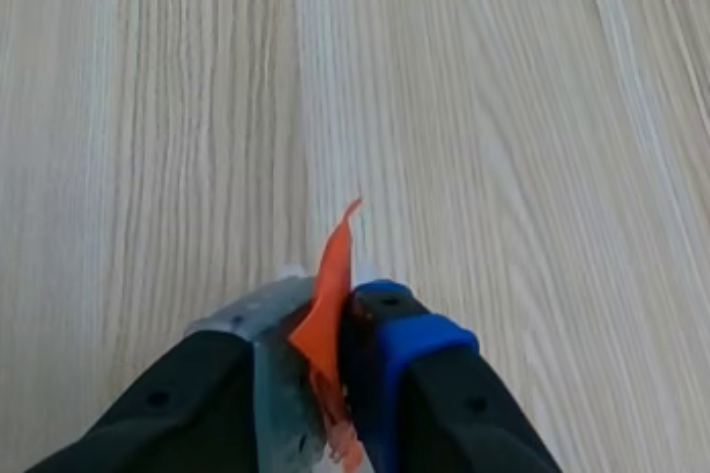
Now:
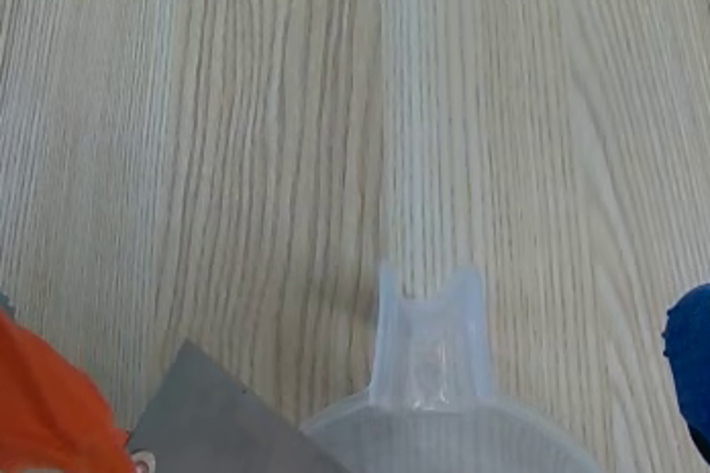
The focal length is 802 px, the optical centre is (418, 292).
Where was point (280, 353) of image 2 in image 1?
hidden
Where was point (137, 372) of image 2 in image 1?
[89, 397]
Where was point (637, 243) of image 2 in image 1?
[547, 241]
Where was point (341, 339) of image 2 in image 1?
hidden
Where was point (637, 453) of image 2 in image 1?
[558, 432]
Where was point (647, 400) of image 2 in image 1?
[565, 383]
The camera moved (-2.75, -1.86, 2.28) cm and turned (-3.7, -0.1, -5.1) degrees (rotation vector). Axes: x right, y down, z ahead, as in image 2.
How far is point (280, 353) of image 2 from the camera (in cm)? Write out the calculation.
In image 1: hidden, so can't triangulate
Depth by eye ~ 28.1 cm
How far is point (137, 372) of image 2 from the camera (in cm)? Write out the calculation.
In image 1: (89, 397)
Lens distortion: small
With the camera's turn undone = (89, 397) rotated by (3.7, 0.1, 5.1) degrees = (87, 315)
Shift in y = 315 - 372 = -57 px
Pixels from centre = 315 - 292 = 23 px
Depth = (focal length * move down - pixels from centre * move ahead) / shift = (802 * (-1.86) - 23 * 2.28) / (-57) = (-1491.72 - 52.44) / (-57) = -1544.16 / (-57) = 27.1 cm
